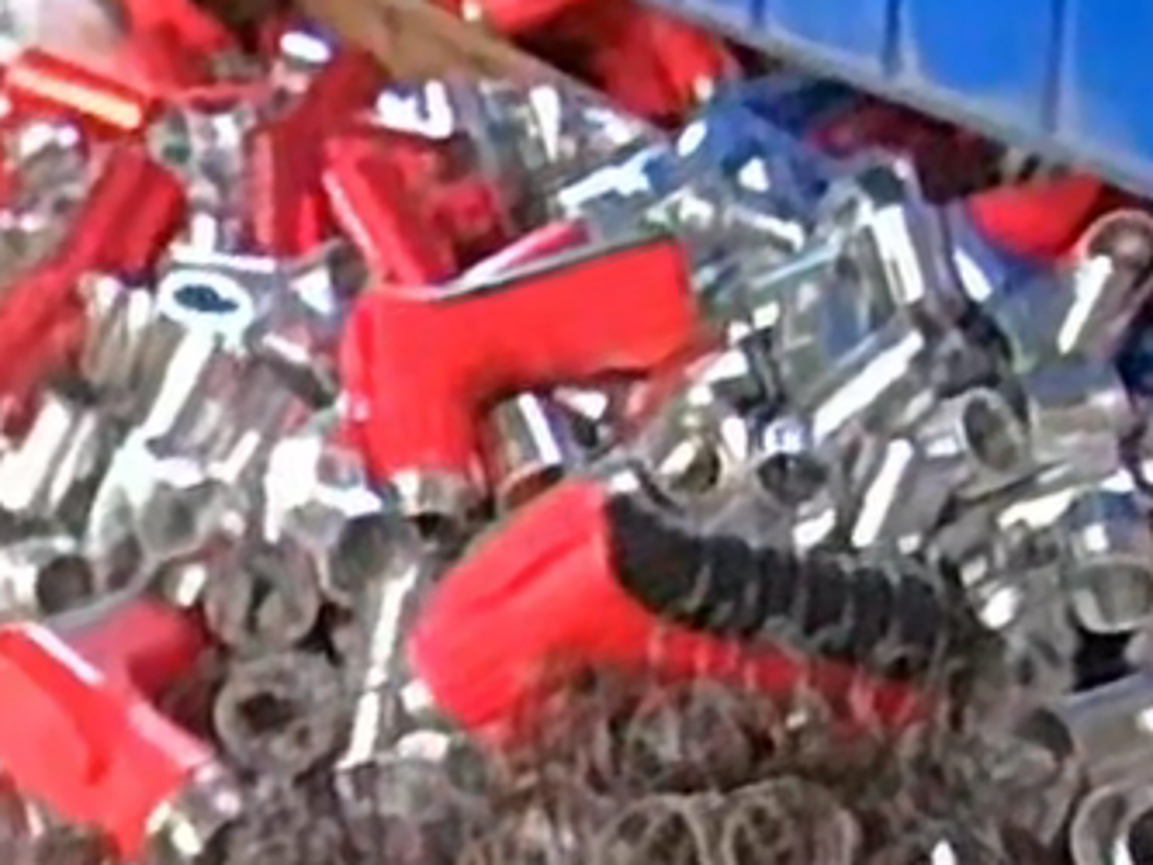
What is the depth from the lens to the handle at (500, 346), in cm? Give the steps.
Opposite edges: (342, 396), (703, 335)
Physical size across the line of sight ≈ 11.5 cm
Size in the image = √((703 - 342)² + (396 - 335)²) = 366 px
Focal length ≈ 2430 px
Depth = focal length · physical size / size in the image = 2430 · 11.5 / 366 = 76.4 cm
